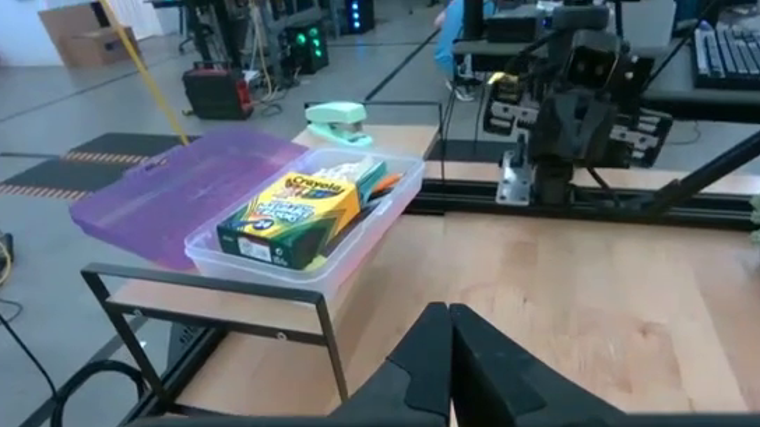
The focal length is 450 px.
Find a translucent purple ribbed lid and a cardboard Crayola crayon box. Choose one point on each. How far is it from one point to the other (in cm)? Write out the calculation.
Translucent purple ribbed lid: at (143, 214), depth ≈ 43.1 cm
Cardboard Crayola crayon box: at (282, 228), depth ≈ 34.2 cm
Offset across the image ≈ 16.1 cm
Depth offset = 43.1 - 34.2 = 8.9 cm
Distance = sqrt(offset across the image^2 + depth offset^2) = sqrt(16.1^2 + 8.9^2) = 18.4 cm
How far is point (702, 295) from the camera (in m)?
0.52
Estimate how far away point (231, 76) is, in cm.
356.4
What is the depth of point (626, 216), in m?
0.65
